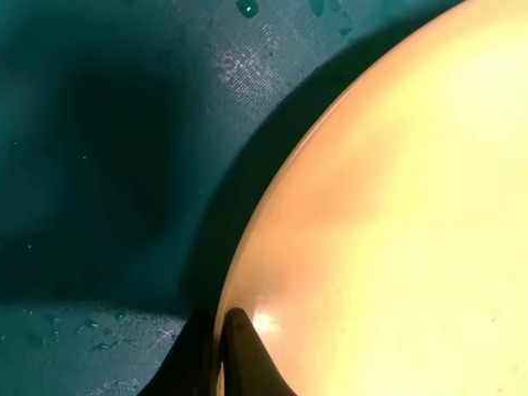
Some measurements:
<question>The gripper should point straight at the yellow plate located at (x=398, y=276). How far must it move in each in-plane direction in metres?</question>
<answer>Right: 0.054 m, up: 0.006 m</answer>
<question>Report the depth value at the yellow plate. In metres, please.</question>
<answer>About 0.104 m</answer>
